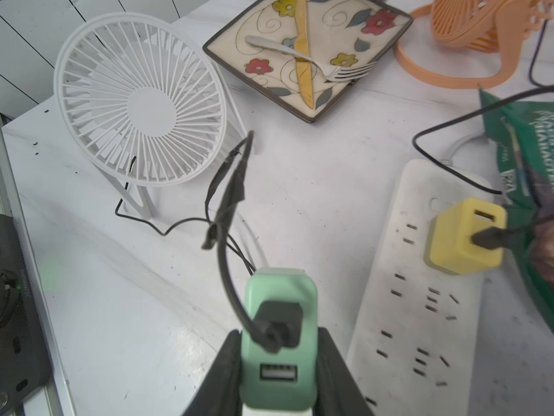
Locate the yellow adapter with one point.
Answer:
(465, 238)

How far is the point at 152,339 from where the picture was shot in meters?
0.216

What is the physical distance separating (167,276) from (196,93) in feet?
0.545

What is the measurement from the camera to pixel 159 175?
22.6cm

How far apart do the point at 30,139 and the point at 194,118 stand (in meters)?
0.301

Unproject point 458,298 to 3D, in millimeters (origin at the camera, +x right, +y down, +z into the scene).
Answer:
(139, 64, 175)

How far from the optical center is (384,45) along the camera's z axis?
0.975 feet

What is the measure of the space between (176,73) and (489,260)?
10.30 inches

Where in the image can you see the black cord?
(234, 180)

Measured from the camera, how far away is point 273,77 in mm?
305

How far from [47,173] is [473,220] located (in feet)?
1.507

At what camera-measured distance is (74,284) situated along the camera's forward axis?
24.5 cm

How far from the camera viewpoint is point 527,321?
0.607ft

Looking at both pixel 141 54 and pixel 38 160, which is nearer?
pixel 141 54

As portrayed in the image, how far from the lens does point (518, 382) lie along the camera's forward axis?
0.564ft

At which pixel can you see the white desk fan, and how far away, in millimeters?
[139,101], 198 millimeters

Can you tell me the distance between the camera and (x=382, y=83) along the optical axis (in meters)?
0.296

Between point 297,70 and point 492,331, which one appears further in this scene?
point 297,70

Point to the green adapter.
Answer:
(280, 284)

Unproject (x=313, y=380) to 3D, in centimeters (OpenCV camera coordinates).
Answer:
(1.1, 5.1, 7.3)

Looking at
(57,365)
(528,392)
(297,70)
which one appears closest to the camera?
(528,392)
